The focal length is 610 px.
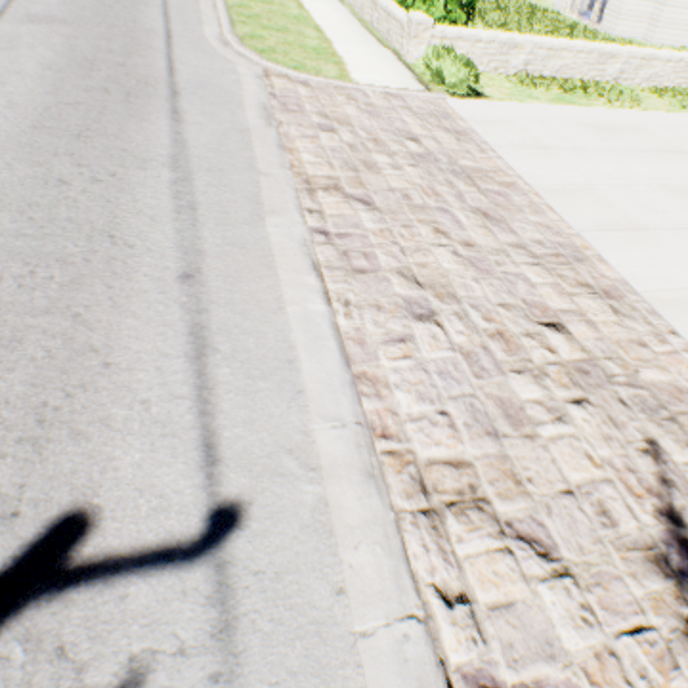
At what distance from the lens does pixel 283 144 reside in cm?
787

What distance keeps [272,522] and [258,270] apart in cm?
255

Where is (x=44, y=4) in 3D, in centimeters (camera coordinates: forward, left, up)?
(1175, 569, 657)

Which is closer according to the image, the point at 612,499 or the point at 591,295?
the point at 612,499

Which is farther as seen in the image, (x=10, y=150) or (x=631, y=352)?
(x=10, y=150)

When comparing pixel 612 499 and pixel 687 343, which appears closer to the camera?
pixel 612 499

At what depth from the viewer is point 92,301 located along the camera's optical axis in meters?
5.15

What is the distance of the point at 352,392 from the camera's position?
4.59m

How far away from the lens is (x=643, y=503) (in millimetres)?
3974

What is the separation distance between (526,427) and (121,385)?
111 inches

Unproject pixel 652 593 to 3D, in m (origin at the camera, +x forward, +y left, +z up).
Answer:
(3.54, -1.78, -1.40)

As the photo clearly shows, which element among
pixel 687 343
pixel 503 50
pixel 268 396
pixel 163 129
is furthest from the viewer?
pixel 503 50

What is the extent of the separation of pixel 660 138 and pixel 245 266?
8424 millimetres

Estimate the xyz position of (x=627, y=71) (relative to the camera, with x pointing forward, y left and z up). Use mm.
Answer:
(12610, -6566, 6281)

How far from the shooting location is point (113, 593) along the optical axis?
11.3 ft

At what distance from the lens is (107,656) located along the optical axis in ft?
10.6

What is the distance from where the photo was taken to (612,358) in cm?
511

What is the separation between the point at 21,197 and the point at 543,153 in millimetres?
6773

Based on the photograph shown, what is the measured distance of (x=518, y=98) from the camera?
35.7 ft

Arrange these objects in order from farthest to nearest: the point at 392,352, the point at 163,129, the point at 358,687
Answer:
the point at 163,129, the point at 392,352, the point at 358,687

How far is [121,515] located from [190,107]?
641 centimetres

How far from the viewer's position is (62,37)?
1030cm

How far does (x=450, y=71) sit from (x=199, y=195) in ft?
19.8
